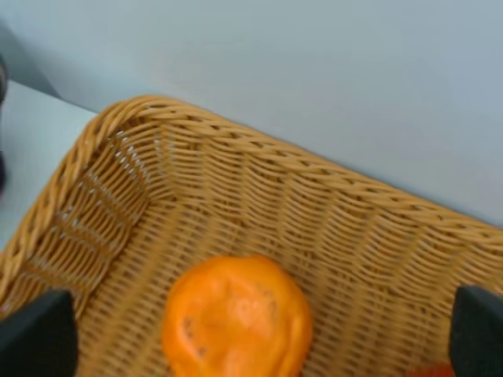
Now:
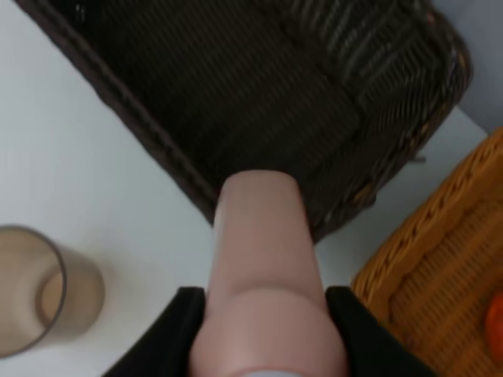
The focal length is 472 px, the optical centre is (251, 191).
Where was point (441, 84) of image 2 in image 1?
out of view
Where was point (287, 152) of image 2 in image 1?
out of view
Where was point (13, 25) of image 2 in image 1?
out of view
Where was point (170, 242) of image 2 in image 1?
out of view
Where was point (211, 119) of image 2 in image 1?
out of view
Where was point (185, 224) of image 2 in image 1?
out of view
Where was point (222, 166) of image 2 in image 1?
out of view
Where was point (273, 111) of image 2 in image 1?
out of view
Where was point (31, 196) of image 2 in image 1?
out of view
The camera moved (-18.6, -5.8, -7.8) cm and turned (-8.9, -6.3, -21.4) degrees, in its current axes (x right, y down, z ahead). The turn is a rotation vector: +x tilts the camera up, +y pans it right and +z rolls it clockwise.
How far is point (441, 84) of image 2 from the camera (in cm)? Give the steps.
In image 1: out of view, so can't triangulate
Depth ≈ 29.9 cm
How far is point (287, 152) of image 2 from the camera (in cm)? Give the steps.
In image 1: out of view, so can't triangulate
Depth ≈ 37.4 cm
